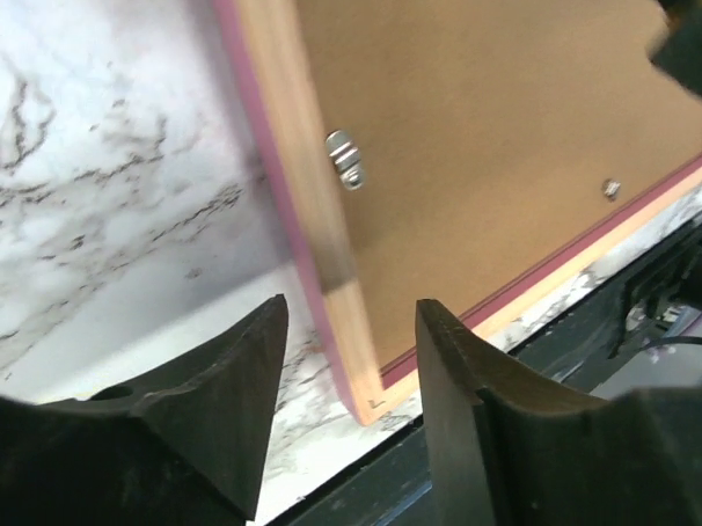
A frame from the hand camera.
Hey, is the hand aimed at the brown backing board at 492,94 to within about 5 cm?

No

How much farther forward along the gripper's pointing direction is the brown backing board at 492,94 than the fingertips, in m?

0.086

